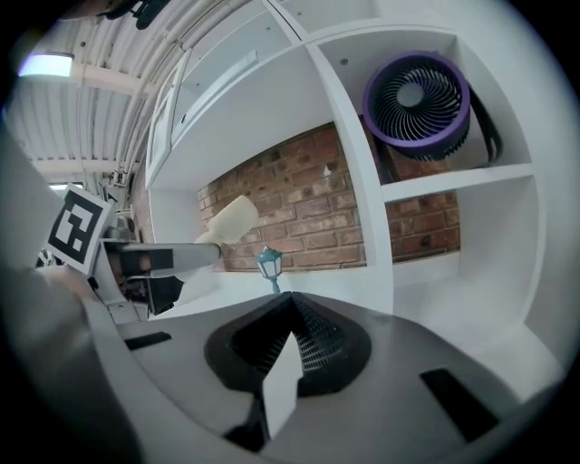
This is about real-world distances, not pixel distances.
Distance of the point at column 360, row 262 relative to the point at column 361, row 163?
The real-world distance between the point at column 361, row 163 and the point at column 360, row 262 is approximately 40.5 cm.
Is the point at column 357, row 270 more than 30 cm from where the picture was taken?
yes
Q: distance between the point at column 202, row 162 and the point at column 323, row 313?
Measured point to point, the point at column 202, row 162 and the point at column 323, row 313 are 54.8 cm apart.
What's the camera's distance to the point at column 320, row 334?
The estimated depth of the point at column 320, row 334 from the camera is 7.0 cm.
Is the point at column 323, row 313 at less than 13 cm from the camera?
yes
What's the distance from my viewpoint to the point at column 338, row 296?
The depth of the point at column 338, row 296 is 38.4 cm.
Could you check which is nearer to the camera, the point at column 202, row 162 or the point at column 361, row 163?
Of the point at column 202, row 162 and the point at column 361, row 163, the shallower in depth is the point at column 361, row 163.
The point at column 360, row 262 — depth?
Judging by eye, the point at column 360, row 262 is 44.1 cm from the camera.
